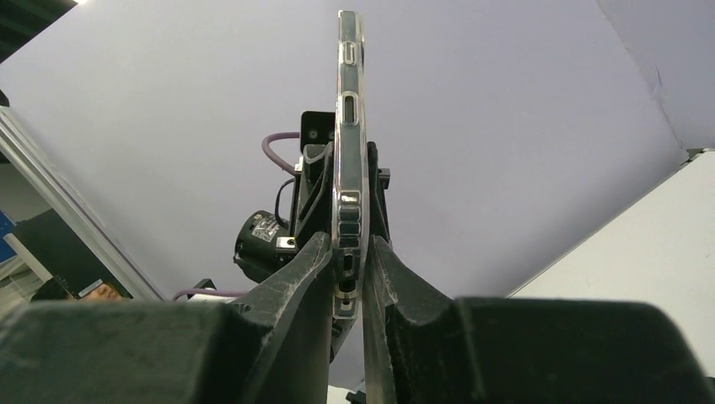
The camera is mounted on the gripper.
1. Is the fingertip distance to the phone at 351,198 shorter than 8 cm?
yep
